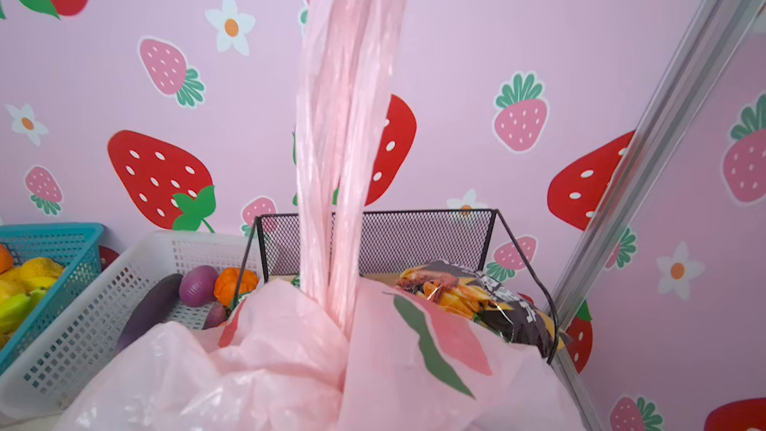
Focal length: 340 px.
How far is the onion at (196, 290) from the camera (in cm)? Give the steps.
Real span ≈ 6.9 cm
Edge pixels: (194, 307), (201, 266)
Span in pixels = √((201 - 194)² + (307 - 266)²) = 42 px
Distance from the camera = focal length × real span / span in pixels = 340 × 6.9 / 42 = 55.9 cm
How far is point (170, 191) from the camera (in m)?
0.592
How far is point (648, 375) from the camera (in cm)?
42.7
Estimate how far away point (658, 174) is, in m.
0.436
